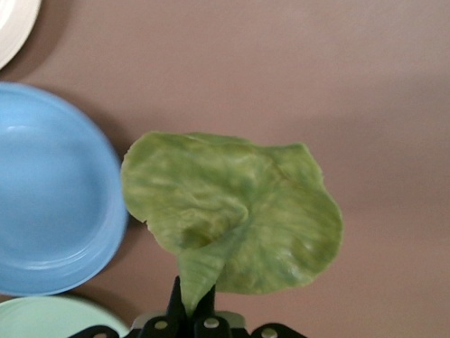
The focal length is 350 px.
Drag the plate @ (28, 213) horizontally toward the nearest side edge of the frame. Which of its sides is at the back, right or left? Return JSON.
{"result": "right"}
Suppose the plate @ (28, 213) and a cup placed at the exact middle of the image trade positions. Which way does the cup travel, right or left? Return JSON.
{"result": "left"}
